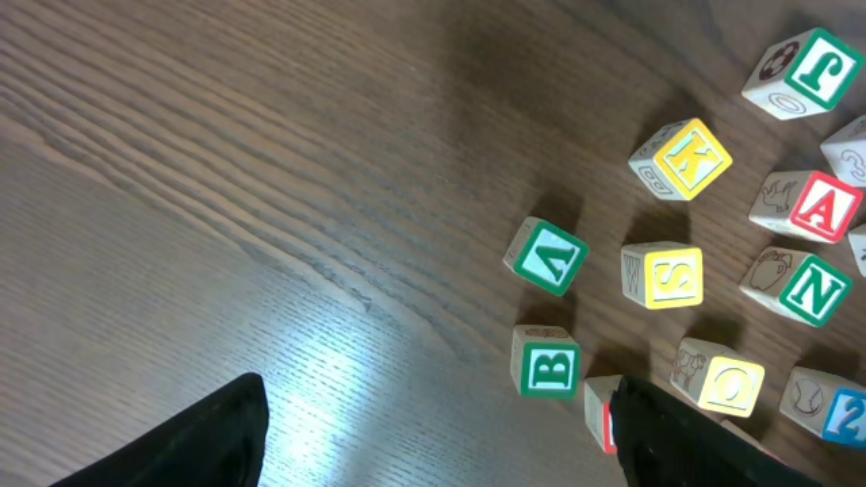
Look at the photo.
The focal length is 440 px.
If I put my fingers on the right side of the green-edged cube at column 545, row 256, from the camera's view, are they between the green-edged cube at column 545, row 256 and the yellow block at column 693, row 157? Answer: Yes.
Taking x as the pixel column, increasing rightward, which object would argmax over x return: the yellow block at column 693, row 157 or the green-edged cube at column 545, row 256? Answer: The yellow block.
